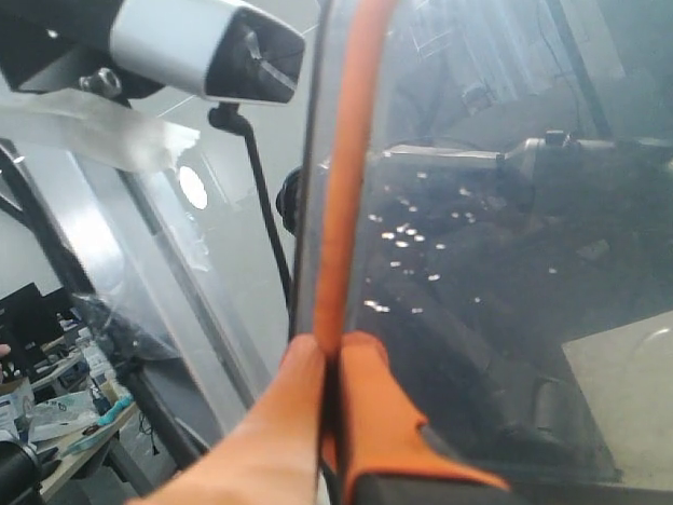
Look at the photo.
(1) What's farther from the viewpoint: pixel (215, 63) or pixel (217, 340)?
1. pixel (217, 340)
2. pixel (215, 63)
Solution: 1. pixel (217, 340)
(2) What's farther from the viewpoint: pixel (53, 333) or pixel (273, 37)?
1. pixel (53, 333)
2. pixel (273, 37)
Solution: 1. pixel (53, 333)
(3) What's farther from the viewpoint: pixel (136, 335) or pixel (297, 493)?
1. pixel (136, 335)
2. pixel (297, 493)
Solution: 1. pixel (136, 335)
